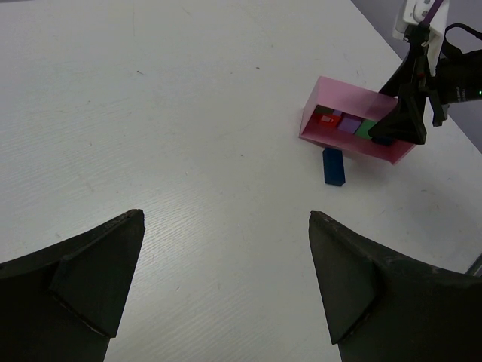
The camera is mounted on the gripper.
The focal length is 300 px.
Input: Which direction of camera yaw, right or left, would bring the purple block at (350, 122) closer to the middle of the image?
(A) right
(B) left
Output: A
Input: To keep clear of the green block at (362, 132), which way should the gripper head, left or right, from the camera's view?
(A) left
(B) right
Output: A
Input: To get the green block at (362, 132) more centred, should the arm rotate the camera a bit left?
(A) no
(B) yes
Output: A
